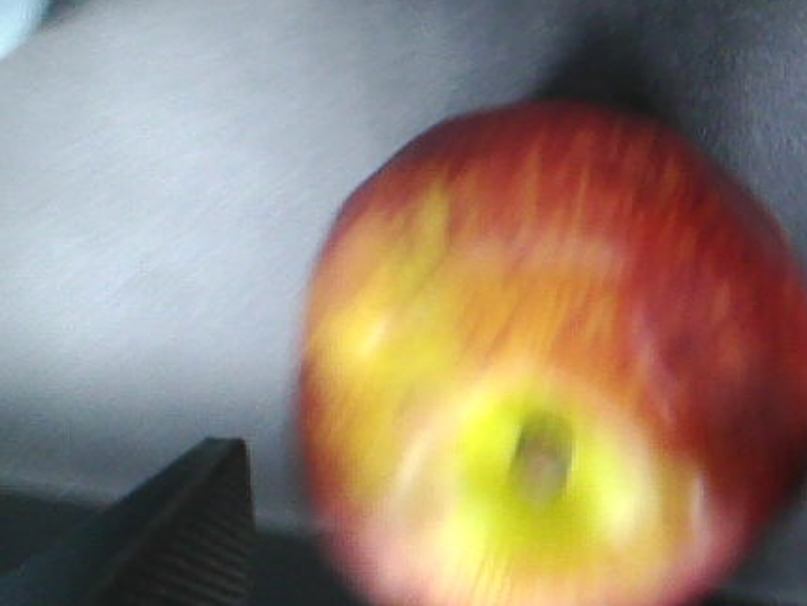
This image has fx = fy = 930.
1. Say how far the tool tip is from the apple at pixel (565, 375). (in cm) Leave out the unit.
3.1
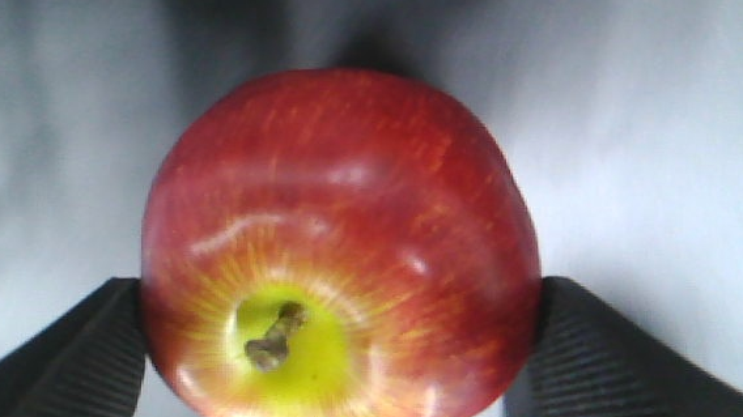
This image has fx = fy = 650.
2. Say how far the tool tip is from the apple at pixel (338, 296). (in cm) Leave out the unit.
2.1
